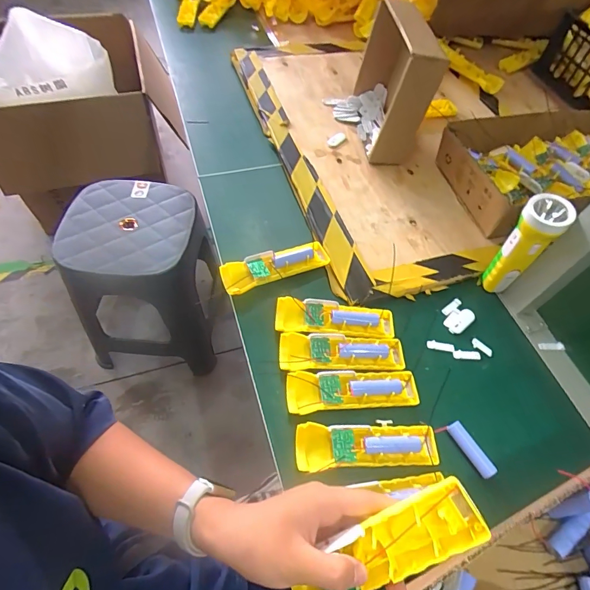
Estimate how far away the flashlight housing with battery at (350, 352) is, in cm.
50.2
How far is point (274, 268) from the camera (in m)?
0.554
